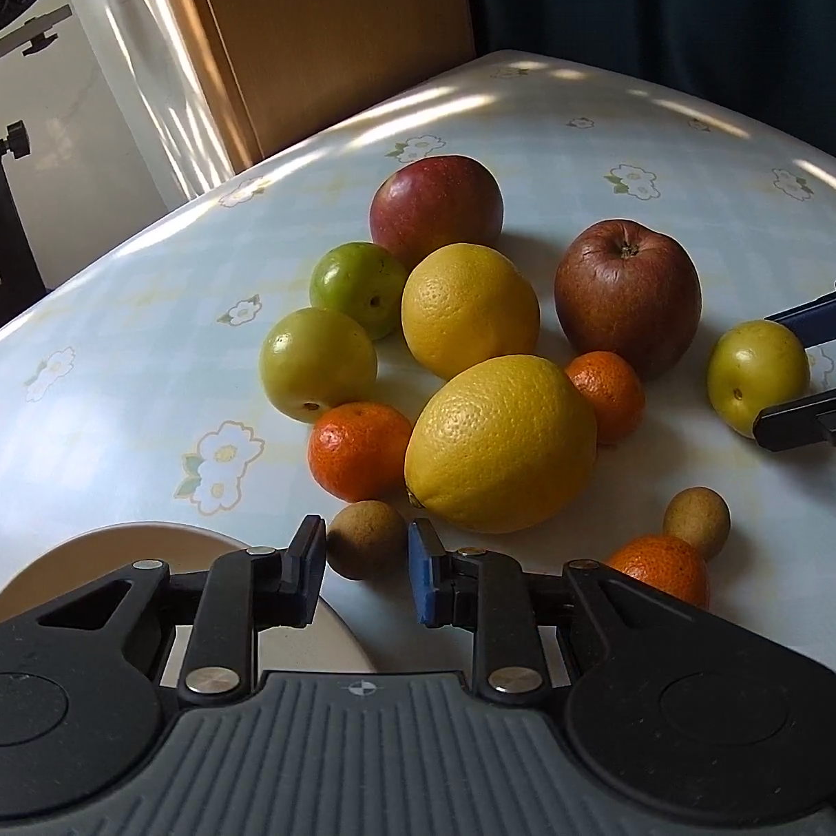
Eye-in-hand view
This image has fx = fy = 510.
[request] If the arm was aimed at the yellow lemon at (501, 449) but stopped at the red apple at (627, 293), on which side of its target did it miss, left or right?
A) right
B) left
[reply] A
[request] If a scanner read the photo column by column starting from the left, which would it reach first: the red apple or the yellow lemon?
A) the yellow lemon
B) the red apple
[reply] A
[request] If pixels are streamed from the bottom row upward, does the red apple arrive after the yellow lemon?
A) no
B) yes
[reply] B
